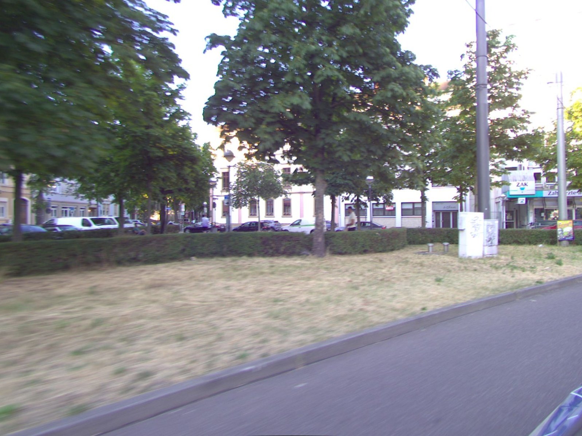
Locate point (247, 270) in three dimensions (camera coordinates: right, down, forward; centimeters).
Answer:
(-100, 116, 835)

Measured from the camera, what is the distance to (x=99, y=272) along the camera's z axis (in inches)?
327

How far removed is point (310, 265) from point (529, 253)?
8.12m

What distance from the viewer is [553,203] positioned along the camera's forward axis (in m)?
34.0

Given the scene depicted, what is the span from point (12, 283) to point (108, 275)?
1.57 m

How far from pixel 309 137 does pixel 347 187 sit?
13.6m

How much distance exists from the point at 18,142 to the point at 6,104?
1.93ft

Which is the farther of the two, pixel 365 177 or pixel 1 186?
pixel 1 186

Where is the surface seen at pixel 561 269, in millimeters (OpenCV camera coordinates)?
(6730, 1233, 8981)

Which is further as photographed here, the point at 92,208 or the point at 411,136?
the point at 92,208

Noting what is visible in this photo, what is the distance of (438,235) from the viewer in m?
17.2

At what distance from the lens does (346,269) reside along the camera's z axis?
840cm

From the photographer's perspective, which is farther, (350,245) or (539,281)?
(350,245)

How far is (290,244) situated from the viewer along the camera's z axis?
38.9ft

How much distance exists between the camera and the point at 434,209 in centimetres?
3804

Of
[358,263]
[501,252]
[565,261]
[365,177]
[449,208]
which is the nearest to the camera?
[358,263]

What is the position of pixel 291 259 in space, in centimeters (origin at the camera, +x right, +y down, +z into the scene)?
(2, 112, 999)

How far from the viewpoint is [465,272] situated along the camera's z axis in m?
8.34

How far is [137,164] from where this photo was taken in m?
17.8

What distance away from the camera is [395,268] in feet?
27.6

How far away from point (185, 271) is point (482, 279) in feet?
21.0

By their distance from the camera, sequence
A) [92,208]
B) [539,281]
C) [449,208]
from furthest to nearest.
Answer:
[92,208]
[449,208]
[539,281]

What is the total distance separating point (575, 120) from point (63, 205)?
2216 inches
